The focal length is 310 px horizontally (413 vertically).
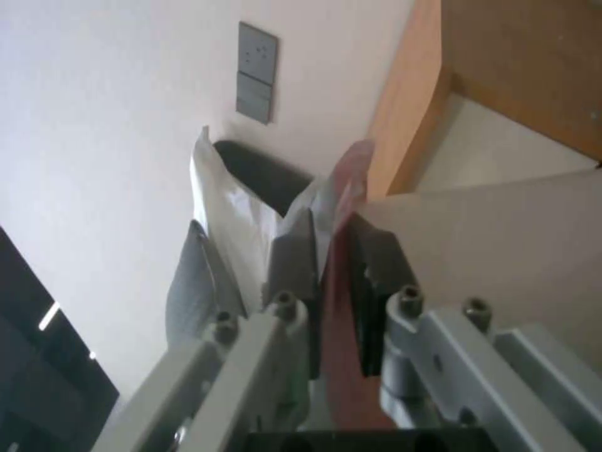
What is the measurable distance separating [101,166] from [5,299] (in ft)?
11.329

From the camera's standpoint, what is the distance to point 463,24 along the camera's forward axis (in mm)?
325

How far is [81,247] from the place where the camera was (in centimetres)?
149.8

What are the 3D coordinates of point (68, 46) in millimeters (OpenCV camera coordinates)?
(-638, -366, 823)

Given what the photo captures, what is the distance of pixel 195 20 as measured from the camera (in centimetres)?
68.0

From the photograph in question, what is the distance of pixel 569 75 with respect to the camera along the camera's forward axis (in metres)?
0.324

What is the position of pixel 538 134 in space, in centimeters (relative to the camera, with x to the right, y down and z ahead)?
(22.0, -6.3, 28.0)

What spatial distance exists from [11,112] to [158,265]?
0.645 meters

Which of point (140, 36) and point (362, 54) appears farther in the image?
point (140, 36)

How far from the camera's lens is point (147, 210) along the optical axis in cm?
114.8

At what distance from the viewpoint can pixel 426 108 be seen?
28.3 centimetres

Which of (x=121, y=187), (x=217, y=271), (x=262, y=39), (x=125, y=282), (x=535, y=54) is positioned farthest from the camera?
(x=125, y=282)

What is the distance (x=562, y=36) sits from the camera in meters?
0.373

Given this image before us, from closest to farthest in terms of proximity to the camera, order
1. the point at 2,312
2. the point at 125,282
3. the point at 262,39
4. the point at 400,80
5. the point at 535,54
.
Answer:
the point at 535,54
the point at 400,80
the point at 262,39
the point at 125,282
the point at 2,312

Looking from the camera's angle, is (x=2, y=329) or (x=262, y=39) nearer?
(x=262, y=39)

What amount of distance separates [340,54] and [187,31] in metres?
0.360

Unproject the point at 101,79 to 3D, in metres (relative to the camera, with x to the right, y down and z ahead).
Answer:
(-0.567, -0.309, 0.853)

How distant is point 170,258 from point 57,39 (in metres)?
0.686

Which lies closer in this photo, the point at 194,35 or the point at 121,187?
the point at 194,35

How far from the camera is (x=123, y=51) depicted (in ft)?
2.553

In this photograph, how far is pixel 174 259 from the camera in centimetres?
128.5

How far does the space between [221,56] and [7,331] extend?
428.3cm

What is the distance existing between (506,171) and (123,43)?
860 millimetres
